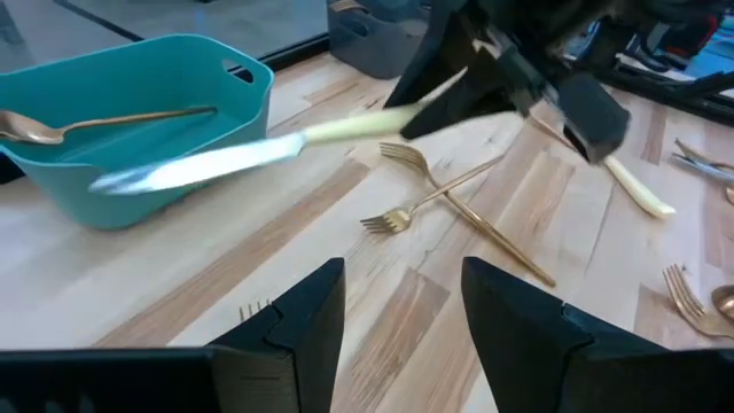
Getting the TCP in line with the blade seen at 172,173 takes 10.2 cm left and 1.3 cm up.
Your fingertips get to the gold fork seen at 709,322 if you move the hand 26.7 cm right, 13.4 cm down and 15.6 cm forward.
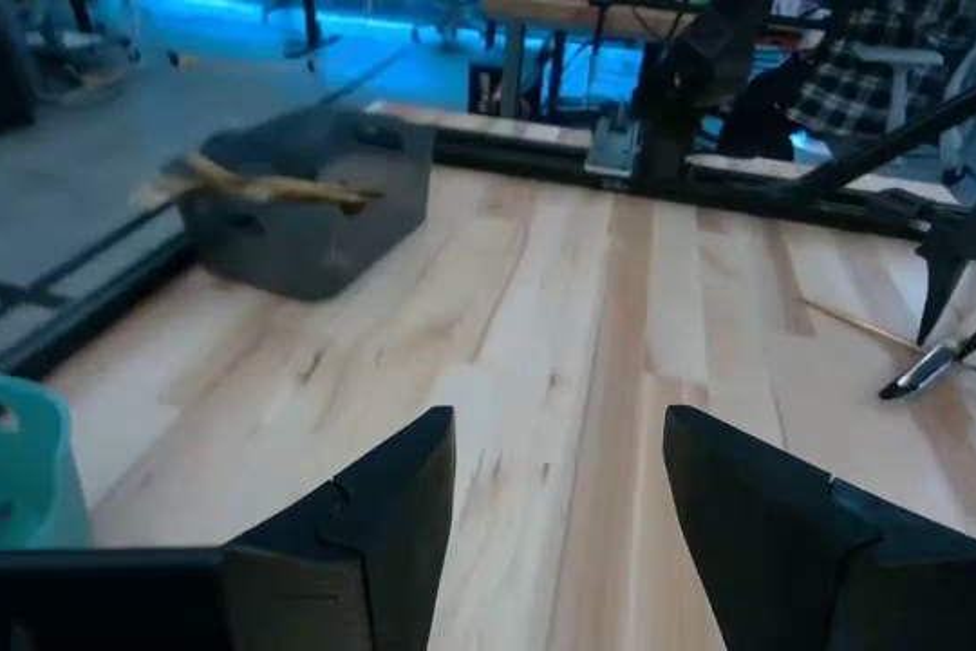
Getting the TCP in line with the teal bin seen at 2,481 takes 24.3 cm left and 10.0 cm down.
